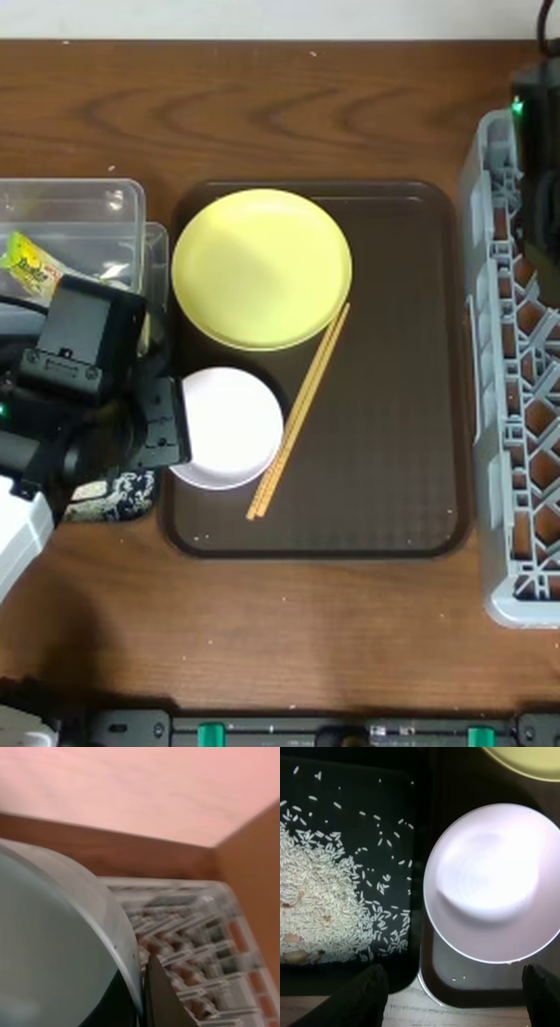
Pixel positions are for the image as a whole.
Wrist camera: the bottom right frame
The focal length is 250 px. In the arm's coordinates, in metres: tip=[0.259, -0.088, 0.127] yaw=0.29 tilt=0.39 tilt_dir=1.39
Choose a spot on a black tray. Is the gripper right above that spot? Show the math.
Black tray: at (358, 778)
Spot straight below the gripper: (428, 918)
Offset right in the image: about -0.053 m
Offset up in the image: about 0.109 m
Image right, in the arm's axes = (cos(yaw), sin(yaw)) = (cos(0.29), sin(0.29)) = (0.958, 0.286)
Image up, in the arm's axes = (-sin(yaw), cos(yaw)) = (-0.286, 0.958)
Move = offset right * image right + offset up * image up = -0.053 * (0.958, 0.286) + 0.109 * (-0.286, 0.958) = (-0.082, 0.089) m
Target = tip + move = (0.259, -0.088) + (-0.082, 0.089) = (0.177, 0.001) m
Length of the move = sqrt((-0.082)^2 + 0.089^2) = 0.121 m
Lined up (within 0.02 m)? 0.121 >= 0.02, so no
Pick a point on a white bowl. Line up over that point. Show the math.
White bowl: at (501, 880)
Spot straight below the gripper: (428, 918)
Offset right in the image: about 0.070 m
Offset up in the image: about 0.025 m
Image right, in the arm's axes = (cos(yaw), sin(yaw)) = (cos(0.29), sin(0.29)) = (0.958, 0.286)
Image up, in the arm's axes = (-sin(yaw), cos(yaw)) = (-0.286, 0.958)
Move = offset right * image right + offset up * image up = 0.070 * (0.958, 0.286) + 0.025 * (-0.286, 0.958) = (0.060, 0.044) m
Target = tip + move = (0.259, -0.088) + (0.060, 0.044) = (0.319, -0.044) m
Length of the move = sqrt(0.060^2 + 0.044^2) = 0.074 m
Lined up already (within 0.02 m)? 0.074 >= 0.02, so no
